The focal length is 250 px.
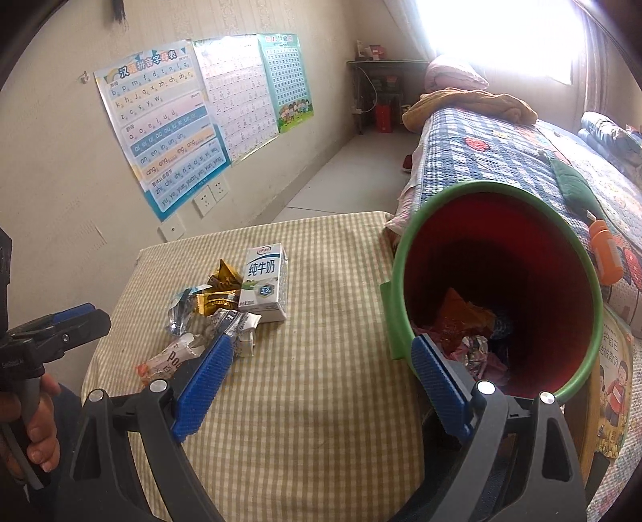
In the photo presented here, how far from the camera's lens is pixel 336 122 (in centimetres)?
163.8

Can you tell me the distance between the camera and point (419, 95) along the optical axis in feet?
5.695

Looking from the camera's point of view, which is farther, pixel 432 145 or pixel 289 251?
pixel 432 145

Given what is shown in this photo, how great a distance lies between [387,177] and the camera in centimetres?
139.0

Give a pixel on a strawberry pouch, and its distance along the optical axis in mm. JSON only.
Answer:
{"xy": [168, 359], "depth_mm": 244}

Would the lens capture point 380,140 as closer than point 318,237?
No

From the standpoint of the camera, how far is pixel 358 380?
24.1 centimetres

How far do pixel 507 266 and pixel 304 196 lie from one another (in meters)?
1.212

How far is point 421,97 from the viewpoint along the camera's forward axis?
1.051m

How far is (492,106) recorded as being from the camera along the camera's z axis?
2.588 ft

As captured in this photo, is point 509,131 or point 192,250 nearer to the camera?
point 192,250

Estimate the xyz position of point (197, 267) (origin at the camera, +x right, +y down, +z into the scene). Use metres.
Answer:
(-0.225, -0.007, 0.409)

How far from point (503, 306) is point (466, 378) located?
0.336 m

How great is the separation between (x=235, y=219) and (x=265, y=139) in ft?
1.400

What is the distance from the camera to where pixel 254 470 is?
0.185 metres

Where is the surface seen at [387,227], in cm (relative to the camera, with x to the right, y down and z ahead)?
(10.9, -7.2, 39.2)

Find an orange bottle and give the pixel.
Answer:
(606, 252)

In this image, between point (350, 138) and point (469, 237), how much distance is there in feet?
6.484

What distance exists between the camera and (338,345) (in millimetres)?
273

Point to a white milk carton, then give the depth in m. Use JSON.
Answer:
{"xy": [265, 287], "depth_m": 0.297}
